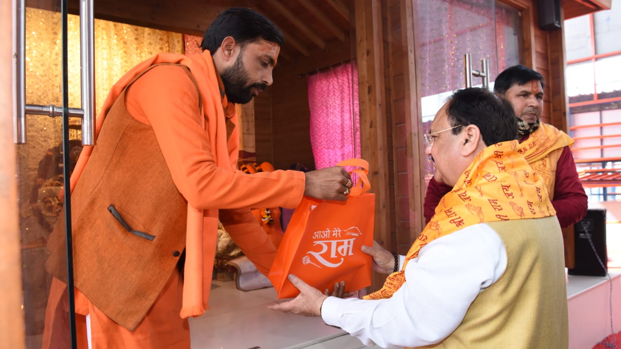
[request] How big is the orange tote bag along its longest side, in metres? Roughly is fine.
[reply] around 0.5 m
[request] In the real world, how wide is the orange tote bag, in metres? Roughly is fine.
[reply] around 0.3 m
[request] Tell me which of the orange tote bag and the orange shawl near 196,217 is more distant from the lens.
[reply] the orange tote bag
